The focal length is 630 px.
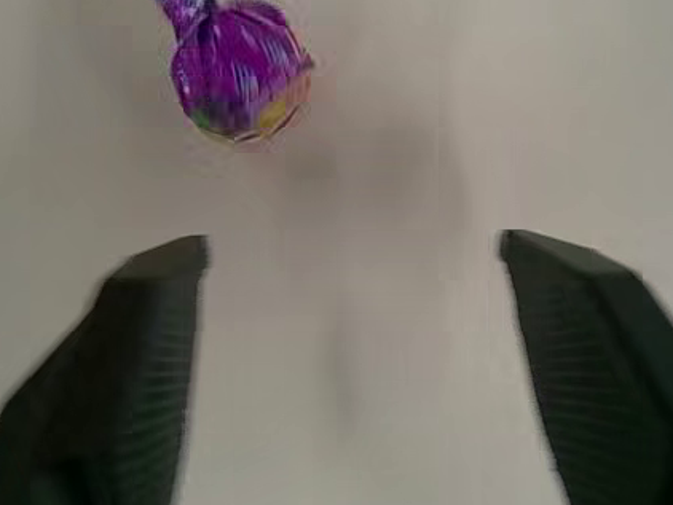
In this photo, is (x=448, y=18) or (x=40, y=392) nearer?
(x=40, y=392)

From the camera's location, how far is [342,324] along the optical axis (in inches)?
4.98

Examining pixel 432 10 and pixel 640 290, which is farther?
pixel 432 10

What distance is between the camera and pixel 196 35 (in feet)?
0.351

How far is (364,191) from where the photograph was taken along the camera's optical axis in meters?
0.134

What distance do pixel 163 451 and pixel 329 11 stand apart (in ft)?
0.335

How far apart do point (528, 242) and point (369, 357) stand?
44 mm

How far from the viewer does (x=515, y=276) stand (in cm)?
10.0

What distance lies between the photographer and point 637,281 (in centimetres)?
7.6

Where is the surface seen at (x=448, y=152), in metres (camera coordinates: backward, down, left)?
(-0.136, -0.022, -0.024)

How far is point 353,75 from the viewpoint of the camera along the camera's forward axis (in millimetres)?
138

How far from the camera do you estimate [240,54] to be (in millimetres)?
107

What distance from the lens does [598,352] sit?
7.2cm

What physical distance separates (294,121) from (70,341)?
0.253 ft

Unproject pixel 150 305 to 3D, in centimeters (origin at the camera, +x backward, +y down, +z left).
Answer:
(-7.4, 0.6, 2.2)

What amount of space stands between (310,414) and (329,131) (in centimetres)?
5.9

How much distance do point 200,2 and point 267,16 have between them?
0.040 ft

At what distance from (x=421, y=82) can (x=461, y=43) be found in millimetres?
13

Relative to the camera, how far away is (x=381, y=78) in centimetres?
13.8

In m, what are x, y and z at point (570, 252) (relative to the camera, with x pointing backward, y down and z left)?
(-0.086, 0.000, -0.032)
